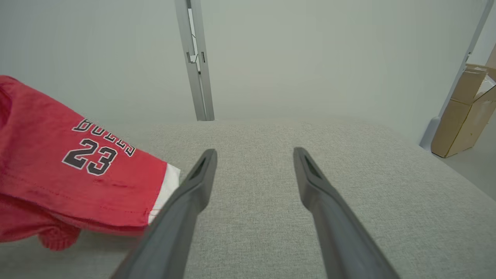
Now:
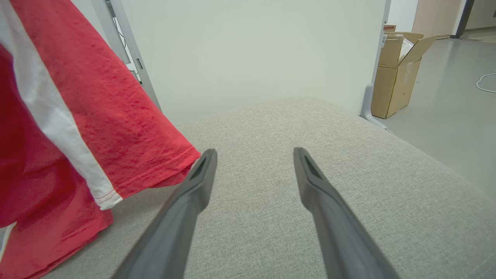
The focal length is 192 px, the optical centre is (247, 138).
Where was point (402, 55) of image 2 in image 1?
[480, 92]
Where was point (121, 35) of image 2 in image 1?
[192, 27]
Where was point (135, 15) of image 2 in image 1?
[209, 10]
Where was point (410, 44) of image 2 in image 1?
[492, 82]
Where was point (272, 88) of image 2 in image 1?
[326, 103]
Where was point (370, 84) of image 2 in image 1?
[437, 117]
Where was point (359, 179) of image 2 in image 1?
[442, 236]
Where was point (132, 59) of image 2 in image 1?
[197, 51]
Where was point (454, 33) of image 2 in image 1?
out of view
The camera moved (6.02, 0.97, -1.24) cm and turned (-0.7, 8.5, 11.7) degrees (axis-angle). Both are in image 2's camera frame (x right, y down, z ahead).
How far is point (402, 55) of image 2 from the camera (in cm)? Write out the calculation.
Same point in image 1: (480, 92)
Lens distortion: too large to triangulate
Depth by eye ≈ 91.2 cm
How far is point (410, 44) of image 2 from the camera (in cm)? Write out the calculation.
Same point in image 1: (492, 82)
Lens distortion: too large to triangulate
Depth by eye ≈ 90.6 cm
